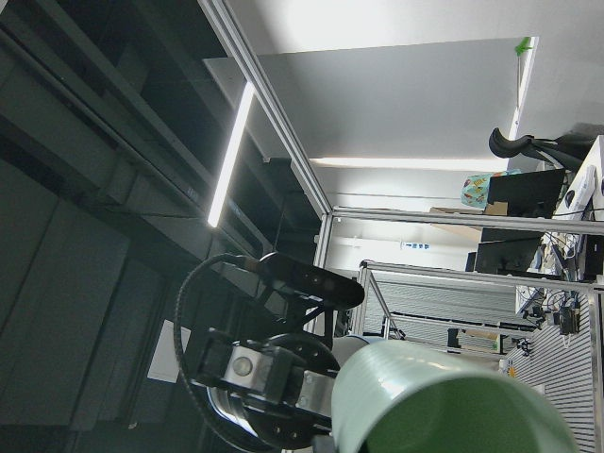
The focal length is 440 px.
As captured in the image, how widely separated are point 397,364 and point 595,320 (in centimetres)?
181.6

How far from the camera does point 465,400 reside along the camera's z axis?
192 mm

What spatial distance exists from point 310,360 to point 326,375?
44 mm

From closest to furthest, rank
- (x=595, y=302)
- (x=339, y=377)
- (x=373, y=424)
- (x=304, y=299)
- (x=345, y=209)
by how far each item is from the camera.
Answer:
(x=373, y=424) < (x=339, y=377) < (x=304, y=299) < (x=345, y=209) < (x=595, y=302)

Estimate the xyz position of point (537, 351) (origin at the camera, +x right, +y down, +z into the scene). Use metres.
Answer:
(1.355, 0.730, 2.502)

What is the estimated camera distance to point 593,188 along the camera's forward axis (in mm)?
1980

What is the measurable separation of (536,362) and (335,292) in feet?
8.511

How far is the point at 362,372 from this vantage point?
0.579ft

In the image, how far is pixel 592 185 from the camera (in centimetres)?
198.0

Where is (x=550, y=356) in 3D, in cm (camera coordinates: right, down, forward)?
(124.9, 66.1, 218.3)

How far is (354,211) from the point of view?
148.1cm

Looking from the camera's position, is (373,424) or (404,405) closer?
(373,424)

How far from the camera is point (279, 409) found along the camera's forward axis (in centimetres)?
27.2

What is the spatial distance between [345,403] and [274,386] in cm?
10.3

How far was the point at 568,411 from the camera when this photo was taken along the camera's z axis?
1829 mm

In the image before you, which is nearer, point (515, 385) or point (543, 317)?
point (515, 385)

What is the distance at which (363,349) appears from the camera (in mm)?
203

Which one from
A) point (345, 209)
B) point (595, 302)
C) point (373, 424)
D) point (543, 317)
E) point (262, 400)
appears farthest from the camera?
point (543, 317)

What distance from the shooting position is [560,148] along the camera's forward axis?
7.773 ft

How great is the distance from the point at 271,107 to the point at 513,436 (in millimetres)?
923

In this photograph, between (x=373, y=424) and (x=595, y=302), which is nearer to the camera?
(x=373, y=424)

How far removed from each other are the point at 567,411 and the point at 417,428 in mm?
2075

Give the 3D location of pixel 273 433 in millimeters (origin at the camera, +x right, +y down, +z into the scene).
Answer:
(-19, 139, 289)
